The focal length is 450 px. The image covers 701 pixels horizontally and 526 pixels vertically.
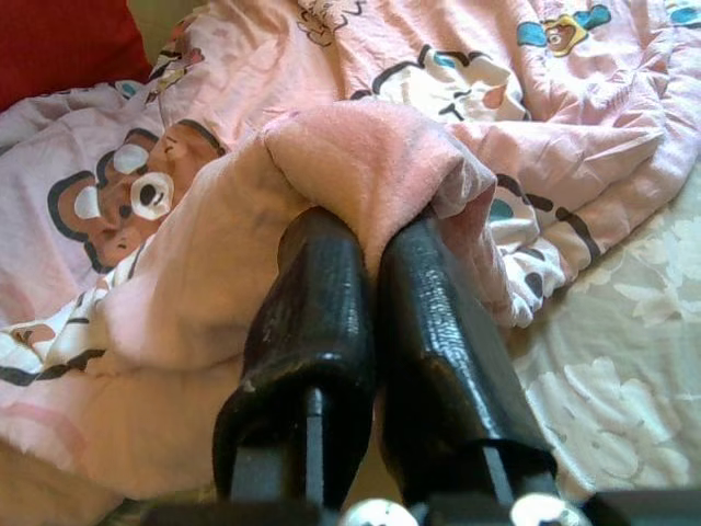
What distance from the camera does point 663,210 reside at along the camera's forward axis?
1.221 ft

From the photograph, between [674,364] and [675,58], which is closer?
[674,364]

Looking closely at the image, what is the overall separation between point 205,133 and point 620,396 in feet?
1.459

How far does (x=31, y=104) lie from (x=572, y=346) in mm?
616

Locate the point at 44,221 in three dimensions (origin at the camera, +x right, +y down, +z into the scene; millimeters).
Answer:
(-279, -33, 405)

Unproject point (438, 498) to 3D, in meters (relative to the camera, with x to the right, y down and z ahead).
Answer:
(0.013, 0.033, 0.061)

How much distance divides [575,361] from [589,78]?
0.301 metres

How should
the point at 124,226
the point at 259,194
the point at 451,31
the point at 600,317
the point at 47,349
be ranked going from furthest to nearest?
the point at 451,31
the point at 124,226
the point at 600,317
the point at 47,349
the point at 259,194

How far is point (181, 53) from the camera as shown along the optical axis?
2.143ft

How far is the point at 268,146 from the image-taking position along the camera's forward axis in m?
0.094

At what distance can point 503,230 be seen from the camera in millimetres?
341

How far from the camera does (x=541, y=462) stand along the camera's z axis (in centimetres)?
6.9

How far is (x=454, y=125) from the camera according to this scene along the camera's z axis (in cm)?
34.7

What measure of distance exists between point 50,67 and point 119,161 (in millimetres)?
172

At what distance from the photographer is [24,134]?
482 mm

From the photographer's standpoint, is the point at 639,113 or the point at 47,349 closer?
the point at 47,349

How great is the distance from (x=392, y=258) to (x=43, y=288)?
15.67 inches

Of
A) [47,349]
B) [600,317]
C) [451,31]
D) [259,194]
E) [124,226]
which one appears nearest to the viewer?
[259,194]

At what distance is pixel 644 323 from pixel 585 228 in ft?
0.274

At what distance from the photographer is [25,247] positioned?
383 millimetres

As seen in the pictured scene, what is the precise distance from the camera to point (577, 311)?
0.331 meters

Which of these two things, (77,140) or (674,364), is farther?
(77,140)

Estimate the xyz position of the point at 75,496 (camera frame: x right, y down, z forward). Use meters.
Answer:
(-0.170, 0.150, 0.275)
